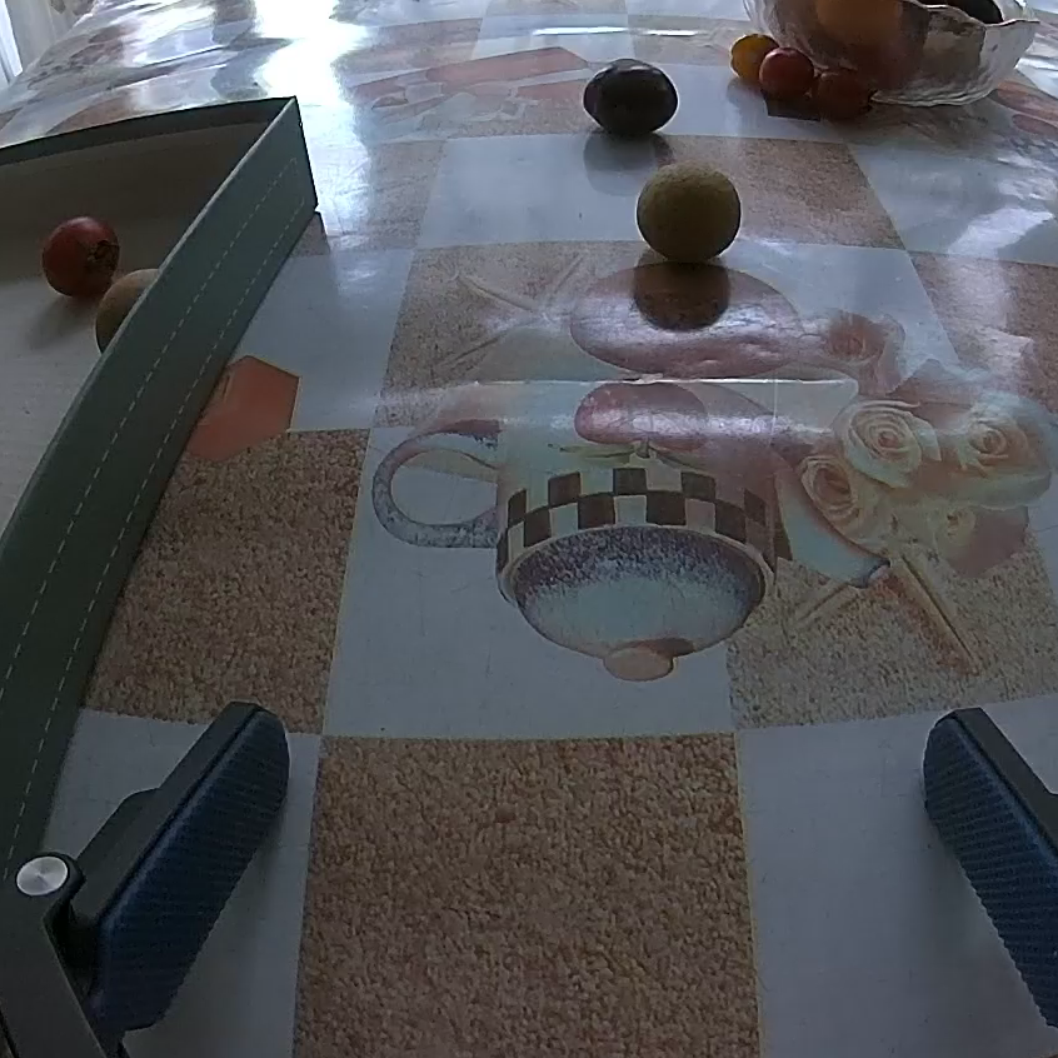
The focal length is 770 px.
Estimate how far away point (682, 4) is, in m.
0.318
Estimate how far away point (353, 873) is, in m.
0.100
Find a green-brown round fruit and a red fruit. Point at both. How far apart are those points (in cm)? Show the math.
Green-brown round fruit: pixel (687, 210), depth ~ 17.1 cm
Red fruit: pixel (80, 254), depth ~ 16.6 cm
Difference in the image plane ~ 16.0 cm
Depth difference = 17.1 - 16.6 = 0.5 cm
Straight-line distance = sqrt(difference in the image plane**2 + depth difference**2) = sqrt(16.0**2 + 0.5**2) = 16.0 cm
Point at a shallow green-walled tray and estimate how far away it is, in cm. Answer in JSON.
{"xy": [186, 314], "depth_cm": 13.9}
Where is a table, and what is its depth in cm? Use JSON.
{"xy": [549, 889], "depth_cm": 10.0}
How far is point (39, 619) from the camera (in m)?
0.098
